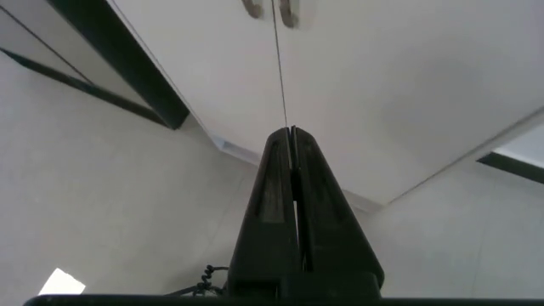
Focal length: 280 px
Depth to the point at [231, 235], please.
around 72.7 centimetres
